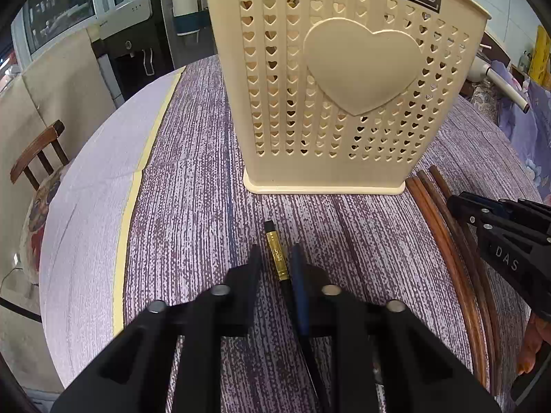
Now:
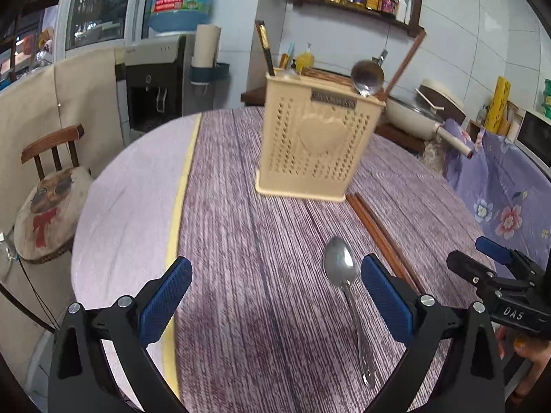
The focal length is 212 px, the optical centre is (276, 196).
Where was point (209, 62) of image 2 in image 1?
[193, 6]
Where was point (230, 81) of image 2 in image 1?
hidden
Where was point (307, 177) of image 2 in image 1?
[338, 158]
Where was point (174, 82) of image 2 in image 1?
[156, 39]
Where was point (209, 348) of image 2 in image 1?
out of view
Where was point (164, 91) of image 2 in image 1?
[149, 52]
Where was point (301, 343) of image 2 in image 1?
out of view
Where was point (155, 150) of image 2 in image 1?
[116, 135]
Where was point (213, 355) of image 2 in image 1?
out of view
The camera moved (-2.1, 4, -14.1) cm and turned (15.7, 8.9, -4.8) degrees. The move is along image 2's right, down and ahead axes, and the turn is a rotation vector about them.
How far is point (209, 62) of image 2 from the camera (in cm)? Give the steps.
Same point in image 1: (193, 6)
Lens distortion: too large to triangulate
Estimated depth ≈ 61.4 cm
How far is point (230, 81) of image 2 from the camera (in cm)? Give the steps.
Same point in image 1: hidden, so can't triangulate
Estimated depth ≈ 83.2 cm
